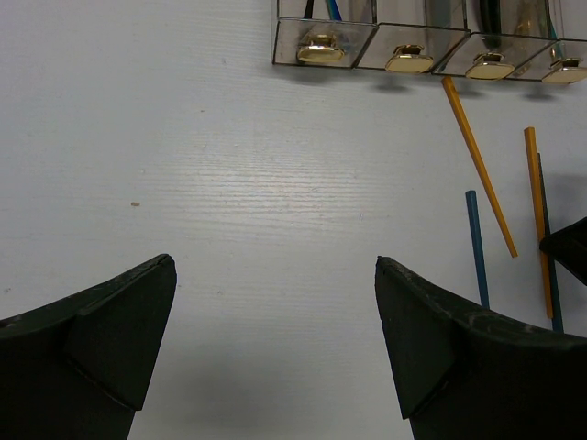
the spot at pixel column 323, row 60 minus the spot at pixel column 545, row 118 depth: -5 cm
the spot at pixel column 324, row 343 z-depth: 31 cm
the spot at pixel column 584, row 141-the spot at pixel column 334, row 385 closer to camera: The spot at pixel column 334, row 385
